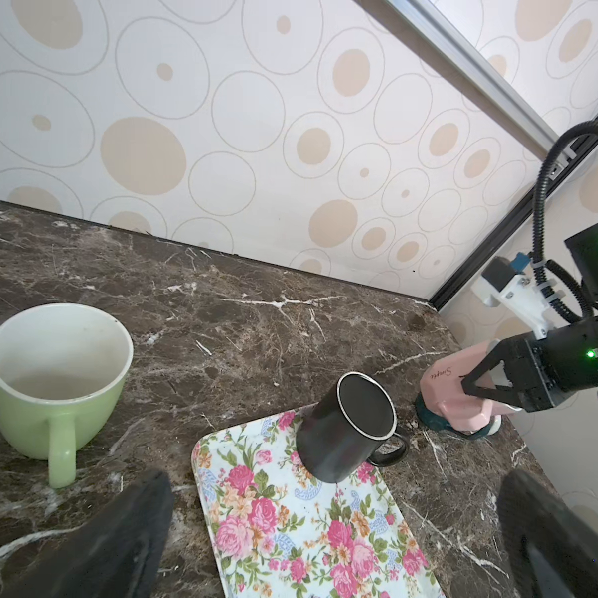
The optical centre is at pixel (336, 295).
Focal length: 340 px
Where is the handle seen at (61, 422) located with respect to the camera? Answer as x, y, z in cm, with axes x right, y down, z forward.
[-17.8, 7.5, 21.7]
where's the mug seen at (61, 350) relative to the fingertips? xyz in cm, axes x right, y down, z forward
[-22.5, -1.2, 18.1]
